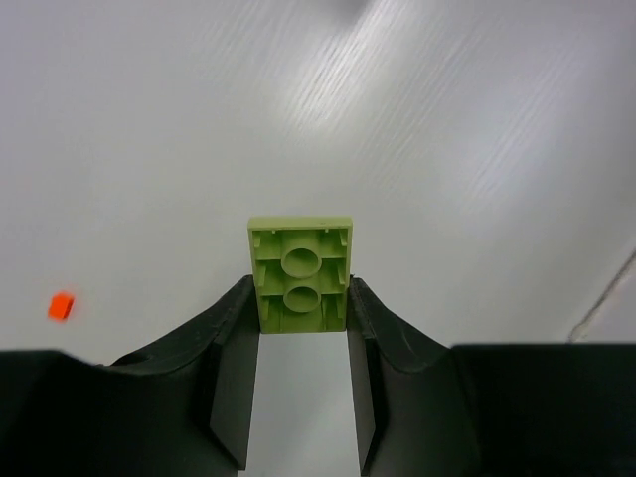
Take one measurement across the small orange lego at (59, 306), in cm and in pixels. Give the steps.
True size ≈ 2.1 cm
Opposite edges: (55, 321), (65, 292)
Size in pixels = √((65 - 55)² + (321 - 292)²) = 31 px
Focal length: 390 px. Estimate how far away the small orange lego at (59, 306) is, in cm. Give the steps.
Distance from the camera = focal length · true size / size in pixels = 390 · 2.1 / 31 = 26.4 cm
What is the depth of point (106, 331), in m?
0.267
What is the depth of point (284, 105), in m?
0.249
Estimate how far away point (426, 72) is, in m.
0.250
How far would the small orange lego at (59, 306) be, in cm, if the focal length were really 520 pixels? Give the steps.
Distance from the camera = focal length · true size / size in pixels = 520 · 2.1 / 31 = 35.2 cm
